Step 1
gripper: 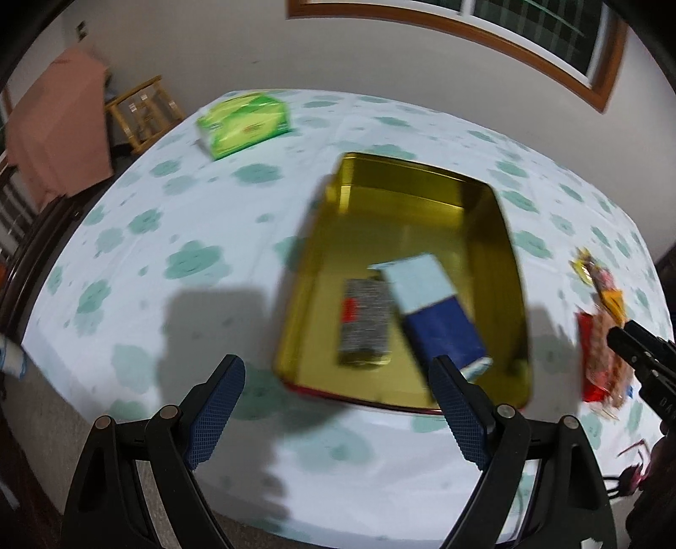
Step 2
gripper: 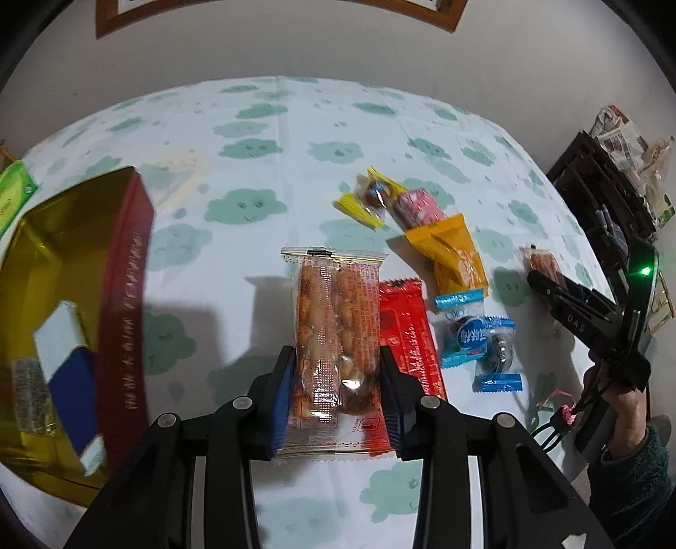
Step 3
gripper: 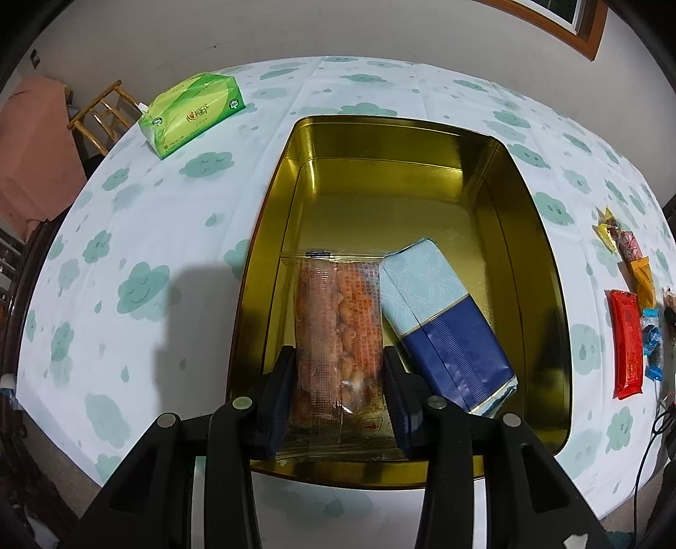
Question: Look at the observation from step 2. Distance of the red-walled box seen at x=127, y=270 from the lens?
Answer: 128 mm

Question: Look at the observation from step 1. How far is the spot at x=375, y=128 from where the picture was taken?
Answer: 384 mm

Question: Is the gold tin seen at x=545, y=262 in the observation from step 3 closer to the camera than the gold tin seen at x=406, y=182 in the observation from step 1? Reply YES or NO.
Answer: YES

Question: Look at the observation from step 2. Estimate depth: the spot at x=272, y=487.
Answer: 117 mm

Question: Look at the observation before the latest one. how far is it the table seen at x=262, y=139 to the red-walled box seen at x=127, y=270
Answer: 207 mm

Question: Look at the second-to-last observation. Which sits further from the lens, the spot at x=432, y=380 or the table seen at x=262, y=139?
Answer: the table seen at x=262, y=139

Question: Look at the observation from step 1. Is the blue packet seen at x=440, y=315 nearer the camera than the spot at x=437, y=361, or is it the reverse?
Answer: the spot at x=437, y=361

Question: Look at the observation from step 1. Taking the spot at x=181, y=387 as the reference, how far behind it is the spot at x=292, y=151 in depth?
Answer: 159 mm

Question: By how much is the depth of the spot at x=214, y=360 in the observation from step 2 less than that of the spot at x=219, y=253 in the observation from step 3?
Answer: 42 mm

